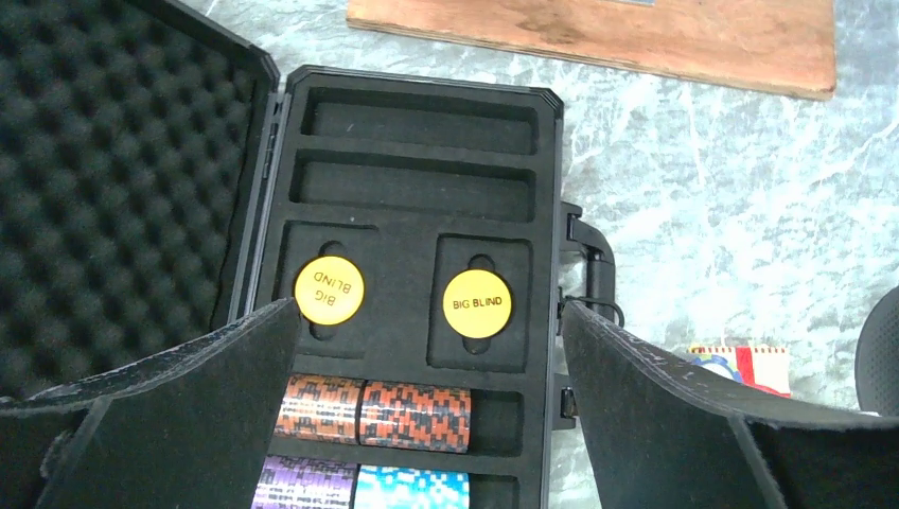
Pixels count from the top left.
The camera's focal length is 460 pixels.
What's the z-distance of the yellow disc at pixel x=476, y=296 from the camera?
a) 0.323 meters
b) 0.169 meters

a) 0.323 meters

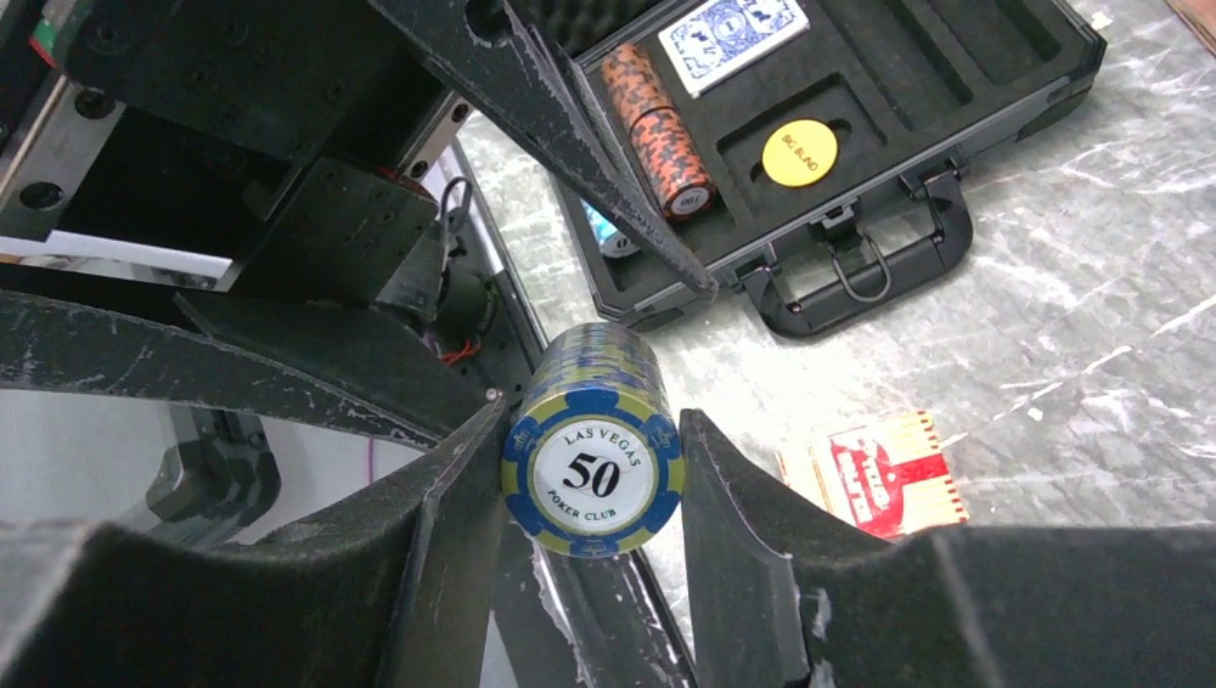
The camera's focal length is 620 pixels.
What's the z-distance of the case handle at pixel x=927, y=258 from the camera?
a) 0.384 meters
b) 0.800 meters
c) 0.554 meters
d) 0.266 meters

a) 0.384 meters

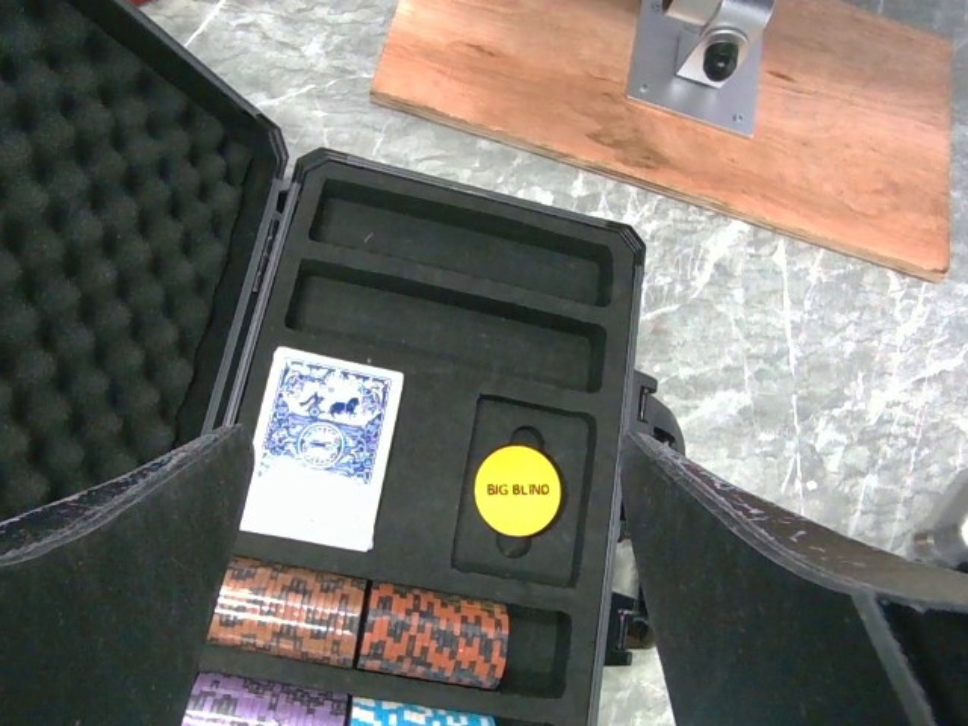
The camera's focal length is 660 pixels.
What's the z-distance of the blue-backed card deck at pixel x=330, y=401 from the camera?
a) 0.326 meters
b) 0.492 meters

a) 0.326 meters

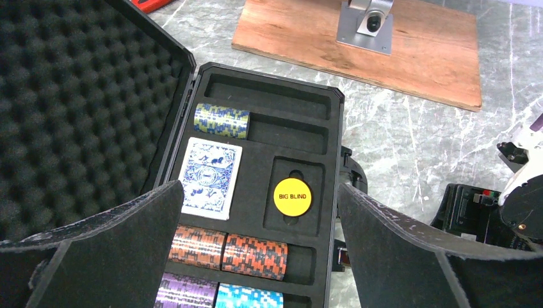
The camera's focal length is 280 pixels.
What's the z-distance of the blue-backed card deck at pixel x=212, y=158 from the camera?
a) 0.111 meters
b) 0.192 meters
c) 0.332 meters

c) 0.332 meters

